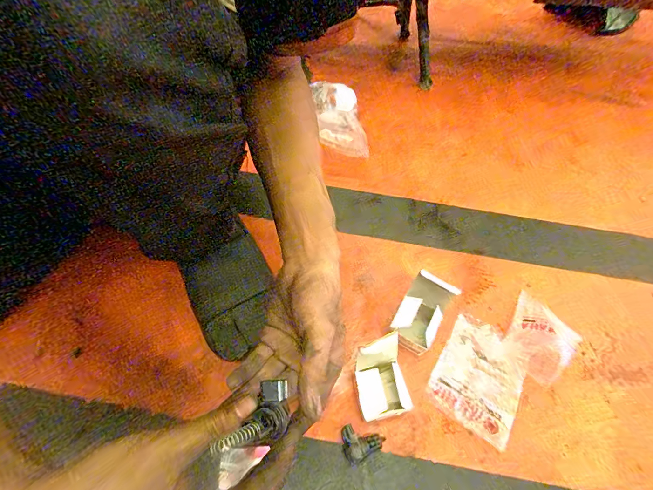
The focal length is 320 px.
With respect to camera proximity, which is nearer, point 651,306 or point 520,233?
point 651,306

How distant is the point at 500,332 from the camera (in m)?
0.454

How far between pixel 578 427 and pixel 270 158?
49.0 centimetres

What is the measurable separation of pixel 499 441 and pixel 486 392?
0.054m

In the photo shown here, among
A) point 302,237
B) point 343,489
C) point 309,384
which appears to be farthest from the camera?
point 343,489

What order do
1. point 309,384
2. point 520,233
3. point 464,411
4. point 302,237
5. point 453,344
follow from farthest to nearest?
point 520,233
point 453,344
point 464,411
point 302,237
point 309,384

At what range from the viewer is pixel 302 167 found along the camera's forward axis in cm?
31.9

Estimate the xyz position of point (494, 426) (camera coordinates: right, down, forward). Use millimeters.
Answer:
(206, 222, 393)

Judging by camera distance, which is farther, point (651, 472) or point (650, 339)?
point (650, 339)

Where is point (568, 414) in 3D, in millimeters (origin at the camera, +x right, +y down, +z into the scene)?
(306, 214, 405)

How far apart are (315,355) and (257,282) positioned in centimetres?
22.2

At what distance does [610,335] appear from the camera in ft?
1.523

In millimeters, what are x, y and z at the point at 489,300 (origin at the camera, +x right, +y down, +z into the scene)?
(247, 84, 487)

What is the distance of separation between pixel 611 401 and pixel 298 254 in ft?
1.502

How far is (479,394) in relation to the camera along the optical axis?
0.412 m

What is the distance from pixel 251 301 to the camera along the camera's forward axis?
0.425 metres

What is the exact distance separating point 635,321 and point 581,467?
245mm

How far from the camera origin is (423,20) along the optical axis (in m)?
0.711

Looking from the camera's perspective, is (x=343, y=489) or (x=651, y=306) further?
(x=651, y=306)

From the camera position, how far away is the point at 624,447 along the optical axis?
38.8cm

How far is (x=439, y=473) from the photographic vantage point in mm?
365

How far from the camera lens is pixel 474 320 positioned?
1.535 ft

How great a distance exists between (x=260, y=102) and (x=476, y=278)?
40.4 cm
